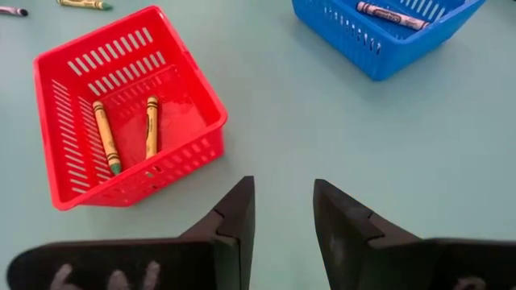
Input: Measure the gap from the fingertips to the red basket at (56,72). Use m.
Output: 0.233 m away.
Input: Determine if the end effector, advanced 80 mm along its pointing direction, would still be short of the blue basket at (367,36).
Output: yes
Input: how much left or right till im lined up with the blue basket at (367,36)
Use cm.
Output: 7.3 cm right, more or less.
